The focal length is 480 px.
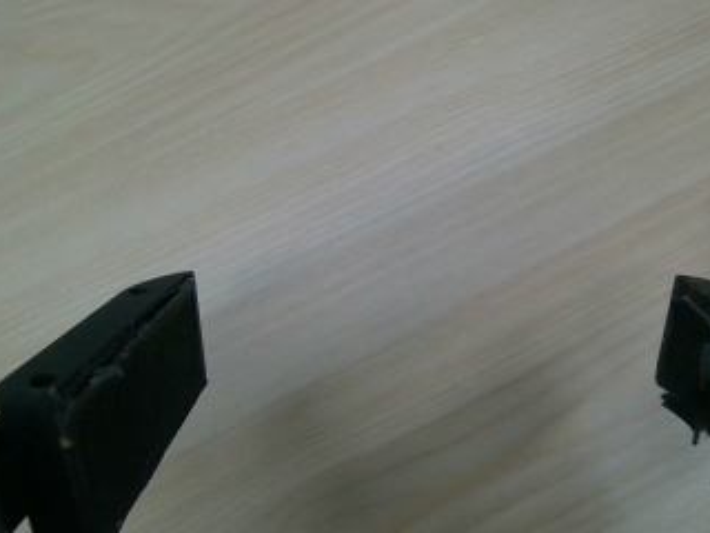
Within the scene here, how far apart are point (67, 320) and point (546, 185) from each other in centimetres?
13.7

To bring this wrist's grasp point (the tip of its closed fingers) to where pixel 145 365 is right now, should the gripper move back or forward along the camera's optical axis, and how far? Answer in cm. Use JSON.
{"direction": "back", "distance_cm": 3.9}

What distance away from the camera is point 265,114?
150 millimetres

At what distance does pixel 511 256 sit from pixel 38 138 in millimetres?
147

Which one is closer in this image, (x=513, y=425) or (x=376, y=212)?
(x=513, y=425)

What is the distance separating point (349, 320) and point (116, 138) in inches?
3.65

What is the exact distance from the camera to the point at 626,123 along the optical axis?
137 millimetres

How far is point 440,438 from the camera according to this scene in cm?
11.5

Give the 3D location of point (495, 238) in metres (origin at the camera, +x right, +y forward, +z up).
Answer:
(0.039, 0.130, 0.008)

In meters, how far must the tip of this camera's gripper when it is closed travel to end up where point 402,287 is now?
0.02

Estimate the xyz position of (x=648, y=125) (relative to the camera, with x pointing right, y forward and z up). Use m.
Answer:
(0.087, 0.136, 0.042)

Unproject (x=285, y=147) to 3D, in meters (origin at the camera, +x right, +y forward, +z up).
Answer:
(-0.021, 0.146, 0.035)

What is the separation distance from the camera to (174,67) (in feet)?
0.52

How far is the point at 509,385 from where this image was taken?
117mm

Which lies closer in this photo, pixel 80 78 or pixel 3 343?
pixel 3 343

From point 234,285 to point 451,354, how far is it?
0.06 metres

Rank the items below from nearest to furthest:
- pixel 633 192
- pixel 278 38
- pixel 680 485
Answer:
pixel 680 485 < pixel 633 192 < pixel 278 38

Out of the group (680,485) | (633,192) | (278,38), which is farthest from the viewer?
(278,38)

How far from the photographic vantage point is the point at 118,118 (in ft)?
0.51

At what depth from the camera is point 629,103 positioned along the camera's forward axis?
139 millimetres

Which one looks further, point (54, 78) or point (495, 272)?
point (54, 78)

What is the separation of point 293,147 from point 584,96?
8.9 centimetres

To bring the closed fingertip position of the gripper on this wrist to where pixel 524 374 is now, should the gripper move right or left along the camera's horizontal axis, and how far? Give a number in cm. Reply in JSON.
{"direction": "right", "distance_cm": 2.5}

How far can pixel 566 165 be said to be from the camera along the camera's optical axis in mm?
135

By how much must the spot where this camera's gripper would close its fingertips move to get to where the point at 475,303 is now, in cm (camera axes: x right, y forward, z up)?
(1.5, 1.2, -0.2)

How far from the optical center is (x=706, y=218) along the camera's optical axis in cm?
12.6
